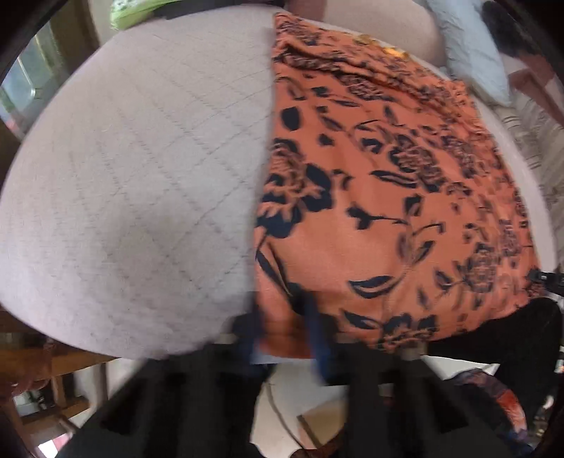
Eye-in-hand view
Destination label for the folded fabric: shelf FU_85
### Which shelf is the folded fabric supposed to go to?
It should go to shelf FU_85.

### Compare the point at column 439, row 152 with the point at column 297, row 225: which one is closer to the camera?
point at column 297, row 225

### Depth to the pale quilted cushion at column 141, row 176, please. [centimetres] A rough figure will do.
11

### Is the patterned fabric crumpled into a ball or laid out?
It is laid out mostly flat.

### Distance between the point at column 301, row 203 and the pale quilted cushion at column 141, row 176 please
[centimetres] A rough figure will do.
10

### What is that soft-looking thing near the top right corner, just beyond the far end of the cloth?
It looks like a pale blue pillow.

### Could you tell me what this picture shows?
An orange cloth with a dark floral pattern lies across a pale quilted surface, with pillows behind it and blurry dark gripper parts in the foreground.

